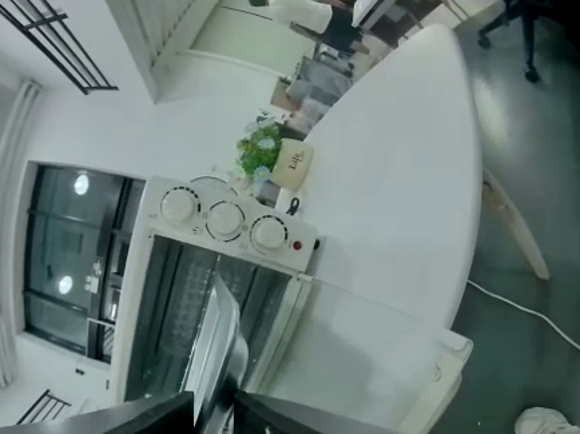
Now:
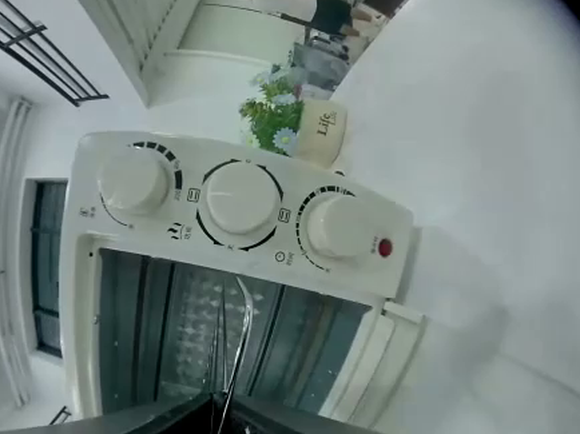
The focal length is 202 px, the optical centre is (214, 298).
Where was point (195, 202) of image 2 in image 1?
[205, 218]
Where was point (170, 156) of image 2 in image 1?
[196, 196]
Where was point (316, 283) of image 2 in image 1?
[258, 260]
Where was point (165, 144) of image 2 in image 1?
[193, 189]
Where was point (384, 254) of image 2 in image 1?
[296, 248]
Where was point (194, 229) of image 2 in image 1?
[204, 230]
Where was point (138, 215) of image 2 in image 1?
[179, 221]
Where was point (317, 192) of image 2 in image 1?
[261, 218]
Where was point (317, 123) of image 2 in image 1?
[289, 160]
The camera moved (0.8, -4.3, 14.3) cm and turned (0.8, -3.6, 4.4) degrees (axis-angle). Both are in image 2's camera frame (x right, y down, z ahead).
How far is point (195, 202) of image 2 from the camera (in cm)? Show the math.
In image 1: (205, 218)
Lens distortion: small
Corrected for the turn = (205, 218) rotated by (-0.8, 3.6, -4.4) degrees = (212, 222)
Disparity in y = 222 − 202 = 20 px
Pixels from centre = 222 − 298 = -76 px
Depth = (focal length × move down − pixels from centre × move ahead) ÷ disparity = (202 × (-4.3) − (-76) × 14.3) ÷ 20 = (-868.6 − (-1086.8)) ÷ 20 = 218.2 ÷ 20 = 10.9 cm
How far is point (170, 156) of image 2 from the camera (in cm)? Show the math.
In image 1: (196, 196)
Lens distortion: too large to triangulate
Estimated depth ≈ 10.4 cm
